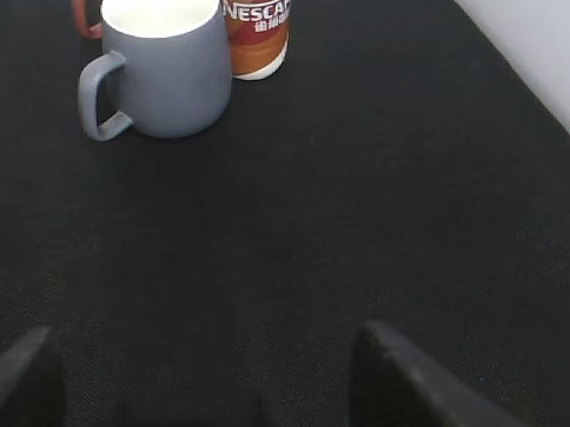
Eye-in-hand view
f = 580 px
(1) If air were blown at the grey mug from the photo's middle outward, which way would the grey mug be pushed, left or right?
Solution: left
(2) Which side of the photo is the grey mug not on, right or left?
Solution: right
